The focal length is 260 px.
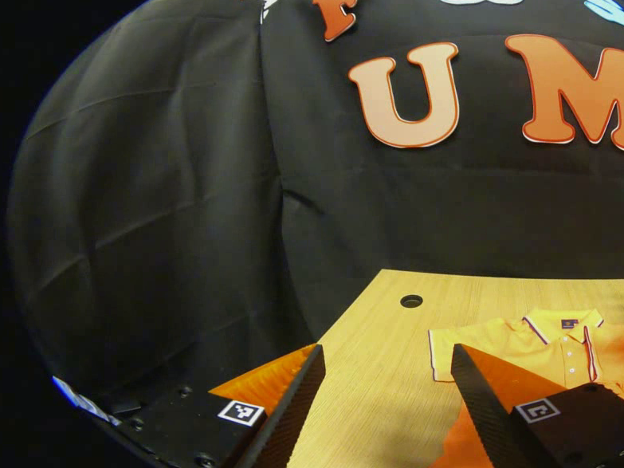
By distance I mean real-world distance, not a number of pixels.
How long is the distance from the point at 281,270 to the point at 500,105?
0.865 m

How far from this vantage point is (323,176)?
0.767m

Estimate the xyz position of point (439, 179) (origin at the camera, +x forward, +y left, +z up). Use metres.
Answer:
(0.554, -0.305, 0.156)

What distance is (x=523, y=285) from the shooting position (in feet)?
1.556

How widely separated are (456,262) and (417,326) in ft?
0.892

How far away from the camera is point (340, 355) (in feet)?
1.529

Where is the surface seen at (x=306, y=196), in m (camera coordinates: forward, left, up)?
(0.846, 0.022, 0.141)

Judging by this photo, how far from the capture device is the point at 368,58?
0.516 m

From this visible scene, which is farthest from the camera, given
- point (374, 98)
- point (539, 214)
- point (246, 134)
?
point (246, 134)

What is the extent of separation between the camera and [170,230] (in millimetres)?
672

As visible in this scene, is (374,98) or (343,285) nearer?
(374,98)

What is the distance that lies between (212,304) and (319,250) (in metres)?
0.423

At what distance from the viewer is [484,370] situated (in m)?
0.088

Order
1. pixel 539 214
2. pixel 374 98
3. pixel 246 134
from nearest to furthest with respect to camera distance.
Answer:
1. pixel 539 214
2. pixel 374 98
3. pixel 246 134

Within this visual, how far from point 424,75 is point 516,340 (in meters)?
0.698

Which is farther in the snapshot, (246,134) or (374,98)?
(246,134)

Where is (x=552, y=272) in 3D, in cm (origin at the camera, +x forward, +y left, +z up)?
(44.7, -63.2, -11.9)

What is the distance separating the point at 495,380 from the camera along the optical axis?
0.250 ft

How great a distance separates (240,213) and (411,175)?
53.2cm

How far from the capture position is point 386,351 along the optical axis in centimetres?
44.2

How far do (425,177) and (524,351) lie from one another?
51.1 centimetres

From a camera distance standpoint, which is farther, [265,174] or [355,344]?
[265,174]

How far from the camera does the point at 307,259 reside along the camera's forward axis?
89.5 centimetres
